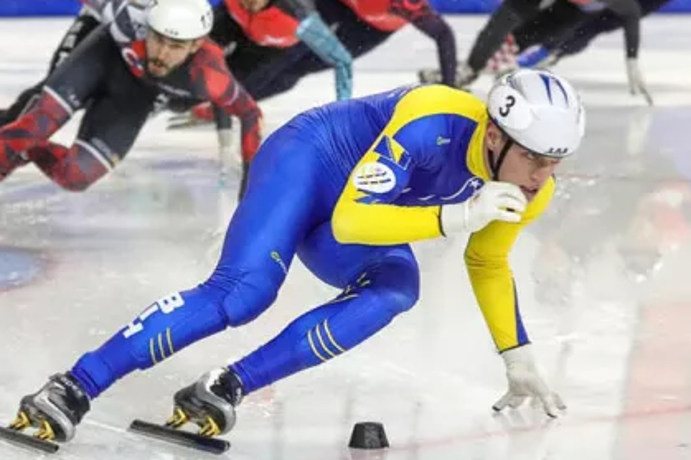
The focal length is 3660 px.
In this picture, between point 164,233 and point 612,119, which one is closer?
point 164,233

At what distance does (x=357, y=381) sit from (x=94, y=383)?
1475mm

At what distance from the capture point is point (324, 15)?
19.2 metres

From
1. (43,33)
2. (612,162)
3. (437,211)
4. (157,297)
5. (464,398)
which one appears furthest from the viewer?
(43,33)

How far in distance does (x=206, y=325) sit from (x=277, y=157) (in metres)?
0.63

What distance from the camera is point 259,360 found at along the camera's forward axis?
7793mm

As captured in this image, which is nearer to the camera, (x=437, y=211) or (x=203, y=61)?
(x=437, y=211)

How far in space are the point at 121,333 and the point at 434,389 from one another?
58.1 inches

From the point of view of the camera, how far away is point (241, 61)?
17197 mm

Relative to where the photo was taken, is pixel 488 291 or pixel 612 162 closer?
pixel 488 291

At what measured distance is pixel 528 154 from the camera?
7.55 m

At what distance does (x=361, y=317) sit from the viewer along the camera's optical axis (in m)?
7.66

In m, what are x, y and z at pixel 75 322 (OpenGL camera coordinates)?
(-0.75, -0.26, -10.20)

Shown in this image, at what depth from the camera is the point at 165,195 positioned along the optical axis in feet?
48.4

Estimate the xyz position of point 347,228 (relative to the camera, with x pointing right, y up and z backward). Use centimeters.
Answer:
(0, 0, -748)

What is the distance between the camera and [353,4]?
741 inches

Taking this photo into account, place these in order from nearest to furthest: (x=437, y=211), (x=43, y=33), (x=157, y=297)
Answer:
(x=437, y=211) < (x=157, y=297) < (x=43, y=33)

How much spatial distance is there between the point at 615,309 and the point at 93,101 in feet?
11.6

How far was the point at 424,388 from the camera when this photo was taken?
8.96 metres

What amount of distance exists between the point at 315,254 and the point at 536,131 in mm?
843

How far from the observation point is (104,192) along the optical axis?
48.7 ft

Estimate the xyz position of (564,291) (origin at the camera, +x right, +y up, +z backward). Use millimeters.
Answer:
(680, -189, -11345)

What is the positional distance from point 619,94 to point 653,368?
12344mm
